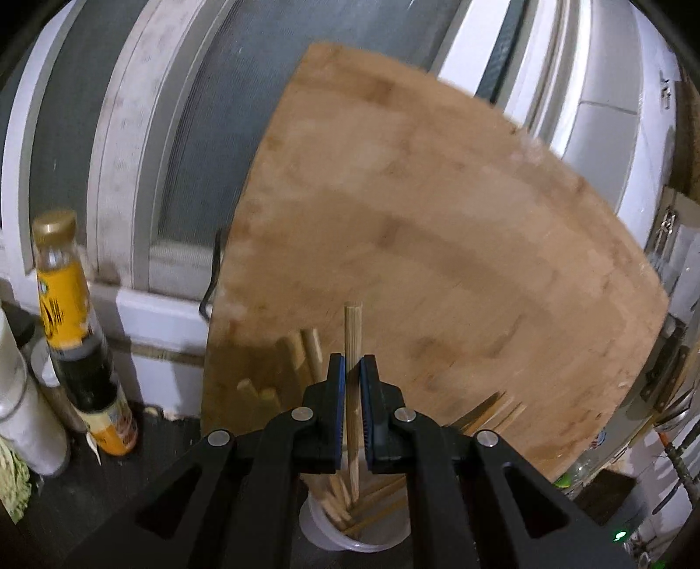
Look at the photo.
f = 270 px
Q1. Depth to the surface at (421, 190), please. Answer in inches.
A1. About 6.2 in.

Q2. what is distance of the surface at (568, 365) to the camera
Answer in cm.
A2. The surface at (568, 365) sits about 19.2 cm away.

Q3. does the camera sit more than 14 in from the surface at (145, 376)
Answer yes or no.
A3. No.

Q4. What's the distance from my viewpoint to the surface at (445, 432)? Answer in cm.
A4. It's roughly 6.8 cm from the lens.

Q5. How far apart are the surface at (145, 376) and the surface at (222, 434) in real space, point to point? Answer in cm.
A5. That's roughly 23.4 cm.

